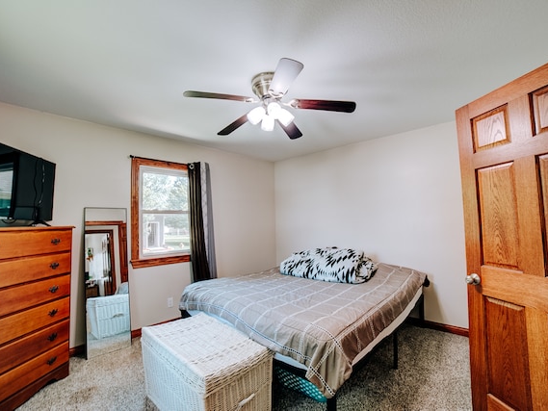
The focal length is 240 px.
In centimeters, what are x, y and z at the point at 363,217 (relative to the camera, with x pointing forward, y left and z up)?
(340, -127, -16)

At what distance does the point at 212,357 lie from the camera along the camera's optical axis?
1442mm

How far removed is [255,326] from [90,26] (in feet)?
6.73

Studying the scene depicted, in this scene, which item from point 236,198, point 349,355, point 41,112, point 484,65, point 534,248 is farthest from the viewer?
point 236,198

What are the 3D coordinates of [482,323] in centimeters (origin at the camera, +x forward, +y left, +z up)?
(131, -115, -65)

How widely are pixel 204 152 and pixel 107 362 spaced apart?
2.64 meters

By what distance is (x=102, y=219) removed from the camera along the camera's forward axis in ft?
8.88

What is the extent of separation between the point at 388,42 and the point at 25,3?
195 centimetres

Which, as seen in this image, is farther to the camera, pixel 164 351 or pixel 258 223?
pixel 258 223

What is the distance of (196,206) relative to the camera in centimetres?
334

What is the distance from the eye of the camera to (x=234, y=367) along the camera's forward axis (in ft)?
4.45

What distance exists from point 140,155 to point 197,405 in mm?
2712

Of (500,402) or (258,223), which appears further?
(258,223)

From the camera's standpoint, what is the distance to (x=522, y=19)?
51.1 inches

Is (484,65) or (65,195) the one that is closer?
(484,65)

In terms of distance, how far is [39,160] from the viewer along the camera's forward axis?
2.21 metres

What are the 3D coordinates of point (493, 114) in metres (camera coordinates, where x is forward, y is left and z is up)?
(1.26, -1.17, 0.48)

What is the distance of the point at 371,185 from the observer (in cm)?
335

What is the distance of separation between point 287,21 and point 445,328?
337 cm

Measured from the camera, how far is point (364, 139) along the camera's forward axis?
131 inches

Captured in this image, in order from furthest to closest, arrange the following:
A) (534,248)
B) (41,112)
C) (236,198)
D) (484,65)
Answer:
(236,198) > (41,112) > (484,65) > (534,248)

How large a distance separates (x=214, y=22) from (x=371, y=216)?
2835 millimetres

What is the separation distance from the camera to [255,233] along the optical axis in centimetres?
421
